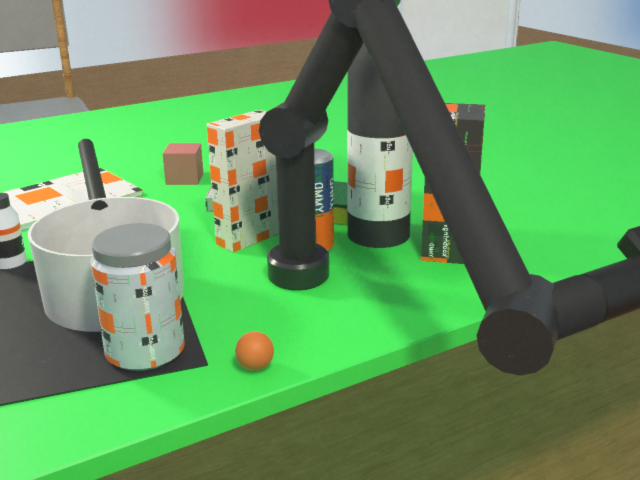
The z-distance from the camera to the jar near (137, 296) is 0.76 meters.
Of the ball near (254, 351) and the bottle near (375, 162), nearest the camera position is the ball.
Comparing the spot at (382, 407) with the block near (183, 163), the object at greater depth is the spot at (382, 407).
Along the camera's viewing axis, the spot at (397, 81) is 0.74 meters out.
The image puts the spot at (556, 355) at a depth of 2.04 meters.
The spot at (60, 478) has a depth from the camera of 0.68 meters.
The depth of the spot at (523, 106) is 1.70 meters.
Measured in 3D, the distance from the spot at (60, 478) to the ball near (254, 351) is 0.21 meters.
